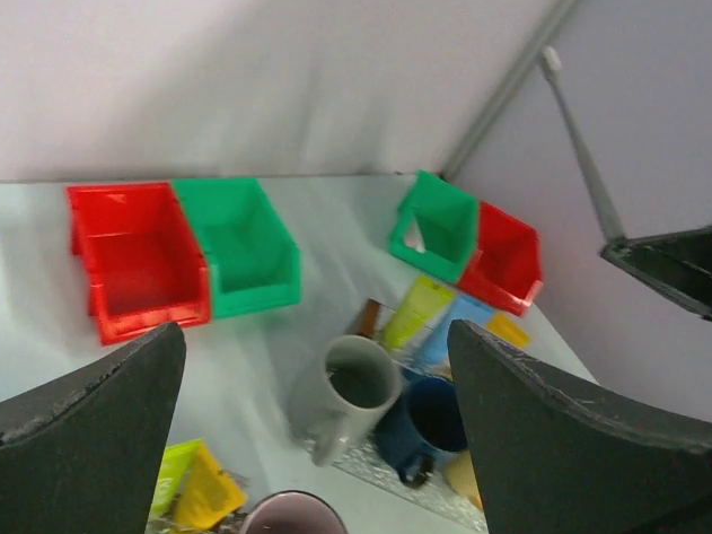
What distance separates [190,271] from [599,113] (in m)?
0.719

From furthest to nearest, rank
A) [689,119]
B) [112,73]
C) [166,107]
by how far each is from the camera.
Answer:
[689,119]
[166,107]
[112,73]

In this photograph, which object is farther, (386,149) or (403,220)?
(386,149)

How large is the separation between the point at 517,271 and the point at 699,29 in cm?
43.1

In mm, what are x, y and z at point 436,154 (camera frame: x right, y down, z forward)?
(163, -234, 1024)

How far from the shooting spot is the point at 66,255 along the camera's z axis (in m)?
0.554

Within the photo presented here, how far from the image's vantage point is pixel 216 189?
0.629 m

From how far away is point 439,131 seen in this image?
97.3cm

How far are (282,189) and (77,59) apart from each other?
1.191 feet

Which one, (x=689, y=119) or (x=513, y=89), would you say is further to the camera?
(x=513, y=89)

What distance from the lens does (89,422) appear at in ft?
0.277

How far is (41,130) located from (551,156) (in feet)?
2.701

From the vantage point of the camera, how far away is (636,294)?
32.78 inches

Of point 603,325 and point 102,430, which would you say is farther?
point 603,325

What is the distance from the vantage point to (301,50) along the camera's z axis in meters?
0.677

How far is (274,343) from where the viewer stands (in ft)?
1.977

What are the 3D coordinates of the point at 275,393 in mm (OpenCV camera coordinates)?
(-94, 146, 556)

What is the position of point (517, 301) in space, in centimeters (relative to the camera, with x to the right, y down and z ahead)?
(25.6, 5.6, 79.9)

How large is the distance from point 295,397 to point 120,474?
0.448 m

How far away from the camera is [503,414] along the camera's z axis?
0.106 metres

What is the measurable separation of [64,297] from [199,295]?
0.492 feet

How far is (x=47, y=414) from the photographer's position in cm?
7.4

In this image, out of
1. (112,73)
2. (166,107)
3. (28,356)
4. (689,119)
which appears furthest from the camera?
(689,119)
